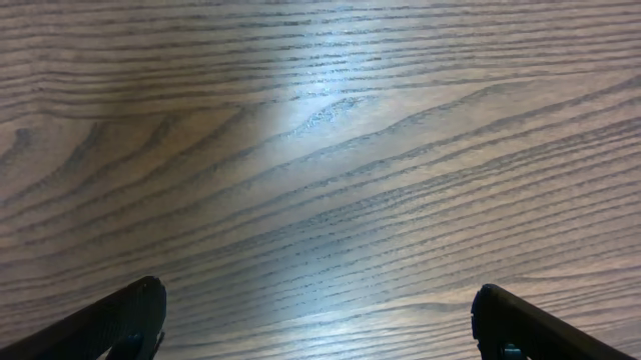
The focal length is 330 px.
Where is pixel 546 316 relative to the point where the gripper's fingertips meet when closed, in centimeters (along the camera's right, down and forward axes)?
(5.1, -0.4, -2.4)

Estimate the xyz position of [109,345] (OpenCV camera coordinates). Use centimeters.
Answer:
(-4.7, 3.7, 7.2)

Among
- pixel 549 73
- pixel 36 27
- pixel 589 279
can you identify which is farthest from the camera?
pixel 589 279

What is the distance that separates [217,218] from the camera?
0.163 meters

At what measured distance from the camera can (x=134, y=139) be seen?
0.148 metres

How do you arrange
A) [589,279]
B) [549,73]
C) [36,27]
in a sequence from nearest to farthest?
[36,27]
[549,73]
[589,279]

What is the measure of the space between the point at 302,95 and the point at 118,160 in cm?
9.0

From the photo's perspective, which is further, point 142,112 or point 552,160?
point 552,160

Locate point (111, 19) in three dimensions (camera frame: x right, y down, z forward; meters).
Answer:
(-0.088, -0.068, 0.135)

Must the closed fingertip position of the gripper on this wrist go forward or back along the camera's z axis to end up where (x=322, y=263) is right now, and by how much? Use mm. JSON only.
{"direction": "forward", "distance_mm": 84}

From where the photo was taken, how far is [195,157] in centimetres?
15.4

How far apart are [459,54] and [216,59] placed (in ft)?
0.390

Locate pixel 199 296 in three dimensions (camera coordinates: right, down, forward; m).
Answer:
(-0.065, 0.061, 0.171)

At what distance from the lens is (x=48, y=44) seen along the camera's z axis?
13.3 centimetres

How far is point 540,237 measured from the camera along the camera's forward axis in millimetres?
201

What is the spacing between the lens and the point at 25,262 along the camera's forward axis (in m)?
0.152

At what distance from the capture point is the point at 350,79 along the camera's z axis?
0.518 feet

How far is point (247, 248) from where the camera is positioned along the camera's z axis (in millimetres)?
170

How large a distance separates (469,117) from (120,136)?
17.3cm

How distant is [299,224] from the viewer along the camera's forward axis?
0.171 m

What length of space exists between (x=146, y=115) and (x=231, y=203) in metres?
0.056

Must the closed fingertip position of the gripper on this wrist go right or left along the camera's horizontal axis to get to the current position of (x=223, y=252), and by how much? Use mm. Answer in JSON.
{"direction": "left", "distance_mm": 50}

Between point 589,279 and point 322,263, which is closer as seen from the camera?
point 322,263

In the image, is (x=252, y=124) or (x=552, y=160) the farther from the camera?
(x=552, y=160)

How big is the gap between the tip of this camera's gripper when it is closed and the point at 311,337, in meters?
0.111

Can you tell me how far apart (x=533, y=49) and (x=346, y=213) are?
13.2cm

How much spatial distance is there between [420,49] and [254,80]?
0.082 meters
